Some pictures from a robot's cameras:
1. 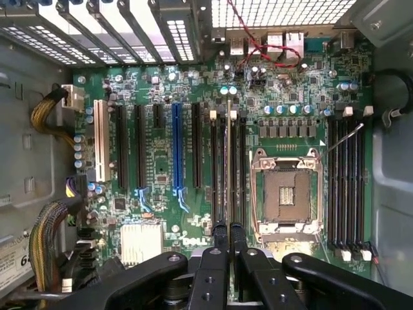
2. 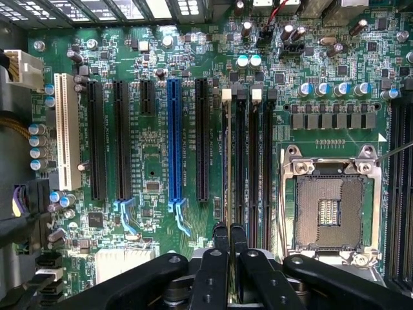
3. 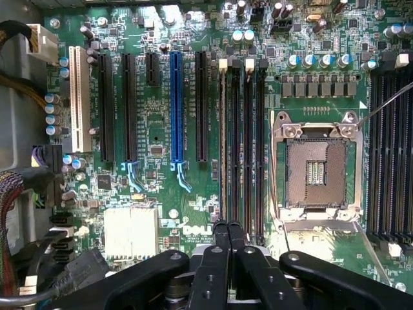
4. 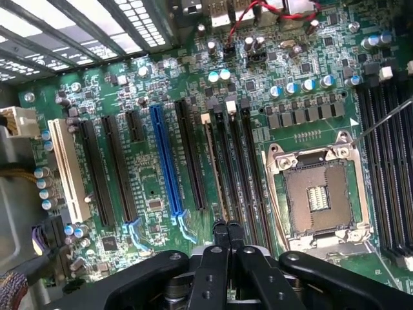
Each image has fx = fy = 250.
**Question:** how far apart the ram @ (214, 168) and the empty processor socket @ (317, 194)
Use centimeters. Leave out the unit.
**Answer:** 8.8

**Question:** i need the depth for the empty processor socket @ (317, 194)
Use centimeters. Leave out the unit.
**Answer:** 20.9

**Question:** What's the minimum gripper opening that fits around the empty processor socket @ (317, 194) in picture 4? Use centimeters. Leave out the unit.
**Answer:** 4.8

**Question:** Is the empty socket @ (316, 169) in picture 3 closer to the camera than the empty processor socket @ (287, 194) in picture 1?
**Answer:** Yes.

